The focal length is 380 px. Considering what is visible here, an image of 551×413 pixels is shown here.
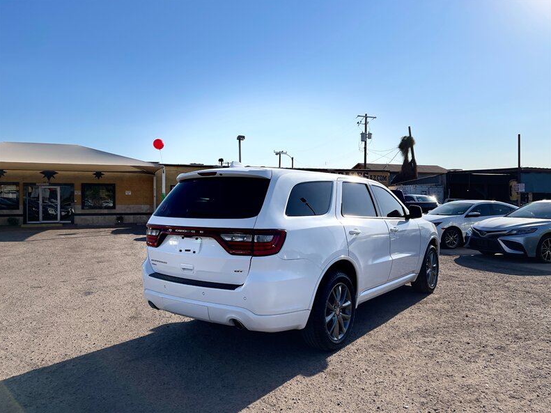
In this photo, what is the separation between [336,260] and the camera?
378 centimetres

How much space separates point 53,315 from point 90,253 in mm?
6255

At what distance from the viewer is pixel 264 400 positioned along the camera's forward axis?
295 cm

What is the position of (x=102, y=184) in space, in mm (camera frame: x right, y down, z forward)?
(-10452, -1304, 22800)

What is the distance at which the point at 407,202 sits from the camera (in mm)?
22382

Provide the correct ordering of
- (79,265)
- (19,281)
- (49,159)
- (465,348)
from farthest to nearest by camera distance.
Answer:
(49,159) > (79,265) > (19,281) > (465,348)

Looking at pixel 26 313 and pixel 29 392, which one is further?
pixel 26 313

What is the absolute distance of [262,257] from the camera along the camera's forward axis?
321 cm

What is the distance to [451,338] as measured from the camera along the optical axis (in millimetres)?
4213

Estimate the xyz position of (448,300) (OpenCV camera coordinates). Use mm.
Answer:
(2640, 1438, 5768)

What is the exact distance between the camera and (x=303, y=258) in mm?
3410

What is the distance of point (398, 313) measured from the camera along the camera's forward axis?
5.15 metres

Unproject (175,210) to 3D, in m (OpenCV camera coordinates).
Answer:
(-1.03, 0.04, 3.87)

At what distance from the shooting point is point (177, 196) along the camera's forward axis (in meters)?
4.00

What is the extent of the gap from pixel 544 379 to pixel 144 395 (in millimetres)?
3405

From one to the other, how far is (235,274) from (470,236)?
29.1 feet

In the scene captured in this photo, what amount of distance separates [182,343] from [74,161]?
1706 centimetres

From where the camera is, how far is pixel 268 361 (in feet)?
12.1

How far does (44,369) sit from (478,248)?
9.69m

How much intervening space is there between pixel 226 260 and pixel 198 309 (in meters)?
0.56

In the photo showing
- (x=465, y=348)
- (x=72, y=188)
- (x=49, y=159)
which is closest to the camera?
(x=465, y=348)

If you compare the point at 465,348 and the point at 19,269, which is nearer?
the point at 465,348
